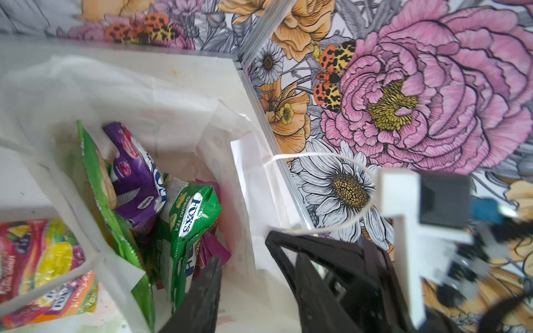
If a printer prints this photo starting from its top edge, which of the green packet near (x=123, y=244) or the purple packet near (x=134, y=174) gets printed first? the purple packet
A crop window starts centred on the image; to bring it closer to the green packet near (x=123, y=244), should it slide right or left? left
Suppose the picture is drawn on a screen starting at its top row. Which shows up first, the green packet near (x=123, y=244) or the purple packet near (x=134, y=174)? the purple packet
